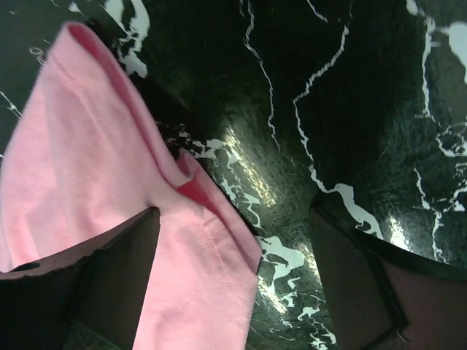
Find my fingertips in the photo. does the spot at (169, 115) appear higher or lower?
Higher.
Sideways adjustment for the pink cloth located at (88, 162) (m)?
Left 0.071m.
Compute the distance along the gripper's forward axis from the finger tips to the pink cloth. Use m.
Roughly 0.015m.
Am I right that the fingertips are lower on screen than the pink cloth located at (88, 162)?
Yes.
